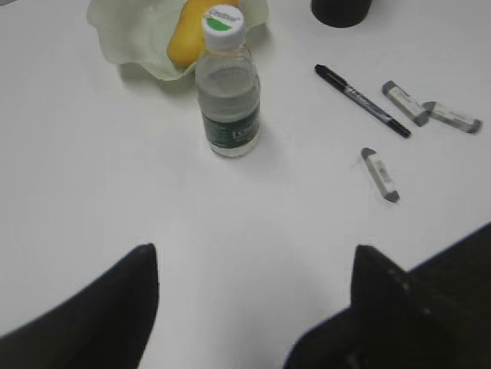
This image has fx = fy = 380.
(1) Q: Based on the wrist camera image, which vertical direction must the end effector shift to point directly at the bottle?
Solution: Up.
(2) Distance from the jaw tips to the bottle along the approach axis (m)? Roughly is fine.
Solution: About 0.22 m.
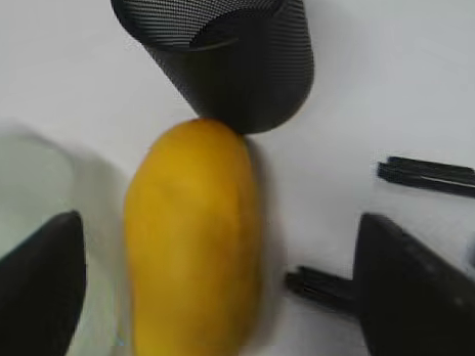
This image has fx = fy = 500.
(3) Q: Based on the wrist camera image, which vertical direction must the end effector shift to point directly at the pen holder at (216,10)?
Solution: Up.
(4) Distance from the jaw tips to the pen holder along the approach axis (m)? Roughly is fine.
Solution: About 0.20 m.
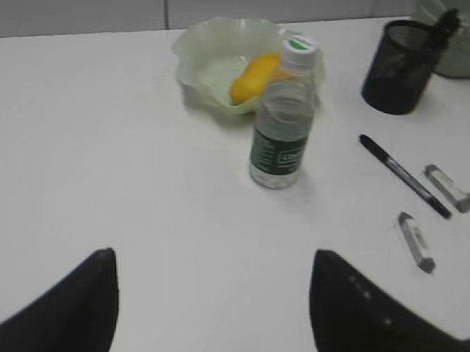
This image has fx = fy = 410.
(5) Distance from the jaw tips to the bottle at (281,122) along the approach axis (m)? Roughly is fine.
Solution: About 0.29 m.
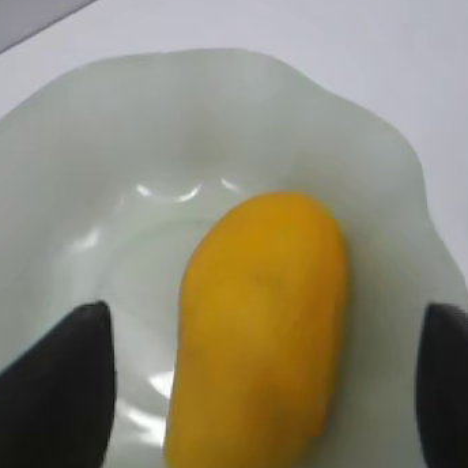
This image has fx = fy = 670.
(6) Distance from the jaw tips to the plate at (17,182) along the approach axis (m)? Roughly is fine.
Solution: About 0.16 m.
